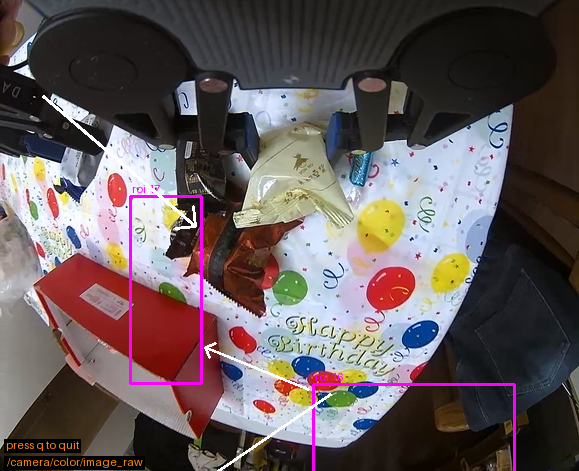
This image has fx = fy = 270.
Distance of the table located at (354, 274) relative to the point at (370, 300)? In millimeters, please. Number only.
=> 34
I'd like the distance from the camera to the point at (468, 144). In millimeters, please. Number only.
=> 165
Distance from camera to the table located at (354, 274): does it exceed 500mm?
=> No
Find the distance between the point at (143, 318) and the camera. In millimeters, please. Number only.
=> 270
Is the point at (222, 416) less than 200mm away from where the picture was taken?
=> No
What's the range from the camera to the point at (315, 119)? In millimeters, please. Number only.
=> 188
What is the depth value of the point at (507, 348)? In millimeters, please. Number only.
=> 280
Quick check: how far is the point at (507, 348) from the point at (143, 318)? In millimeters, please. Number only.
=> 503
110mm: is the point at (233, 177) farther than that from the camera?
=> Yes
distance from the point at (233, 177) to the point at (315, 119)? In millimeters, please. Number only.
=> 83
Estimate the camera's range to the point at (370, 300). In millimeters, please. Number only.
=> 245
